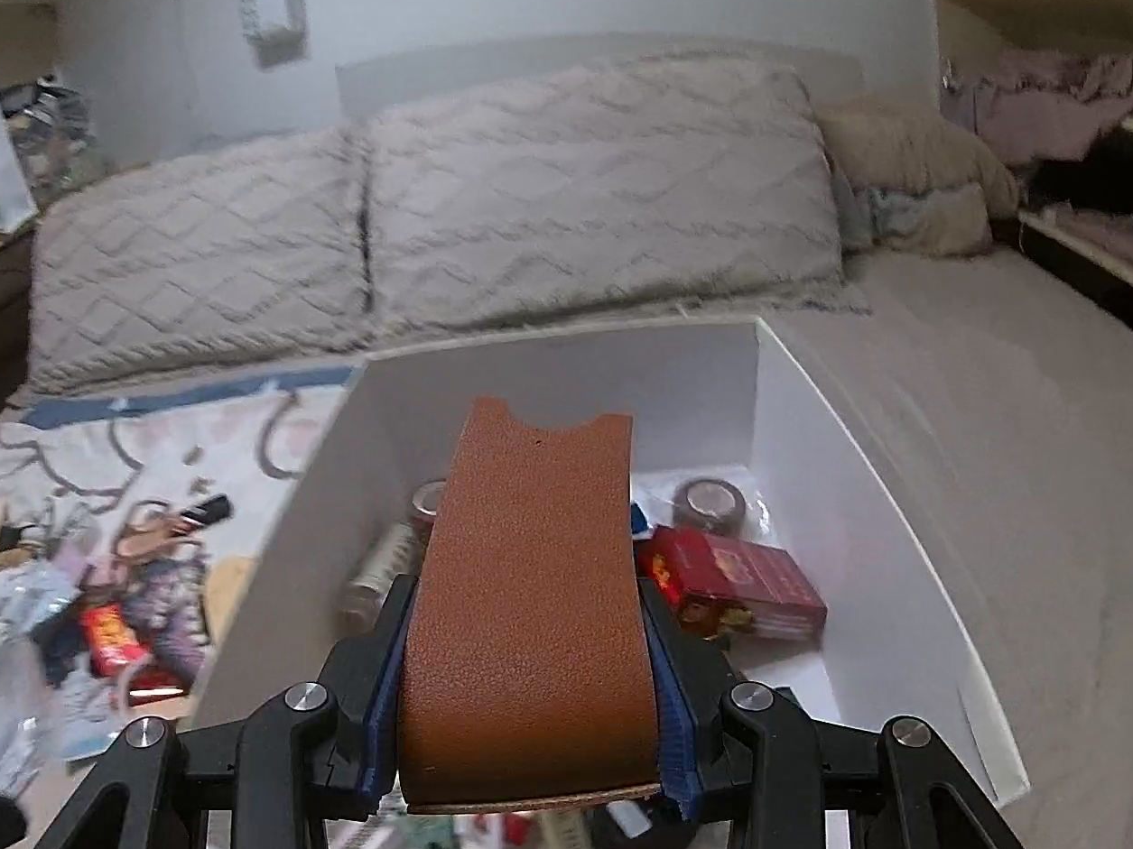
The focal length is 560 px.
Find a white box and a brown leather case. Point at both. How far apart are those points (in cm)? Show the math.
White box: pixel (715, 396), depth ≈ 35.8 cm
Brown leather case: pixel (524, 702), depth ≈ 8.6 cm
Offset across the image ≈ 14.8 cm
Depth offset = 35.8 - 8.6 = 27.2 cm
Distance = sqrt(offset across the image^2 + depth offset^2) = sqrt(14.8^2 + 27.2^2) = 31.0 cm
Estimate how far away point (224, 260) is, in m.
0.68
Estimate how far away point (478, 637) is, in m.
0.10
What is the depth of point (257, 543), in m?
0.38
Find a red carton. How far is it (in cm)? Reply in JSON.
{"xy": [715, 584], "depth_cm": 24.0}
